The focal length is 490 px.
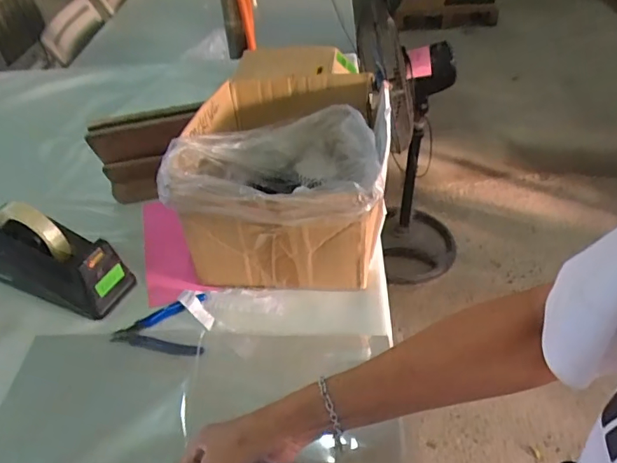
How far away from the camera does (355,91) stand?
0.738 meters

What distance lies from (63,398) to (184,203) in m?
0.268

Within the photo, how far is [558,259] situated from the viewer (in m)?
1.640

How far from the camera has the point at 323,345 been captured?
1.939 ft

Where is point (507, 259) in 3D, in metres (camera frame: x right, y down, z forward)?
(0.680, 0.096, 1.656)

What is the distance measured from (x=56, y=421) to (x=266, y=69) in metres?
0.782

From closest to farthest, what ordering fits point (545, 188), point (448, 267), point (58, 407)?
point (58, 407), point (448, 267), point (545, 188)

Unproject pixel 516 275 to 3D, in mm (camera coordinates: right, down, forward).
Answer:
(690, 144, 1610)

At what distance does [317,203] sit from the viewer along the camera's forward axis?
51.9cm

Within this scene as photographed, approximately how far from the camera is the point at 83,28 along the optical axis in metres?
1.360

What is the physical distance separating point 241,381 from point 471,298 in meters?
1.174

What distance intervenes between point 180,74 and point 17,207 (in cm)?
67.9

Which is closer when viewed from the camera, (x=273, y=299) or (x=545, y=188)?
(x=273, y=299)

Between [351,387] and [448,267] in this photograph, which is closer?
[351,387]

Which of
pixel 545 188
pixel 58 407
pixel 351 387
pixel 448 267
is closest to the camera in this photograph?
pixel 351 387

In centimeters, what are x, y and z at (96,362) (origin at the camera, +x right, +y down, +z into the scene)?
(-25.4, 15.6, 58.2)

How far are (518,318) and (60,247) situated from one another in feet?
1.710

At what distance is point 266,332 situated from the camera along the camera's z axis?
0.594 metres

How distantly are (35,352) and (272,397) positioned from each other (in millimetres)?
295

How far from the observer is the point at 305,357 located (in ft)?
1.938

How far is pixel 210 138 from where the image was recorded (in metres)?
0.641

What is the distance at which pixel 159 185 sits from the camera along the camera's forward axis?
55.0cm

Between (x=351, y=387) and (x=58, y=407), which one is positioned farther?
(x=58, y=407)
